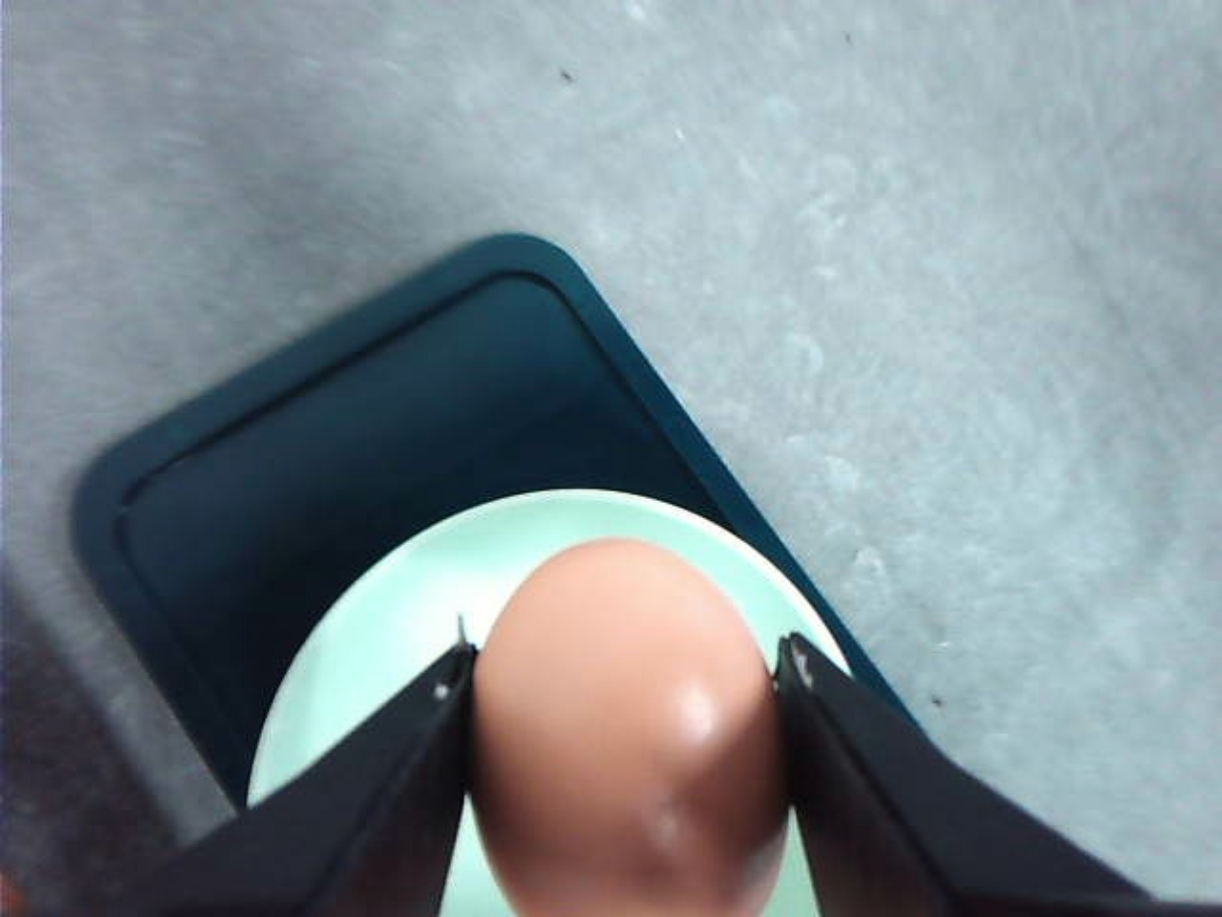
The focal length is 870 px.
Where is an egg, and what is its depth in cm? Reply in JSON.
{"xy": [631, 797], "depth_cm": 9.8}
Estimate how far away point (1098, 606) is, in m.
0.285
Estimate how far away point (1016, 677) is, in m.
0.275
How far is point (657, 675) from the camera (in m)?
0.102
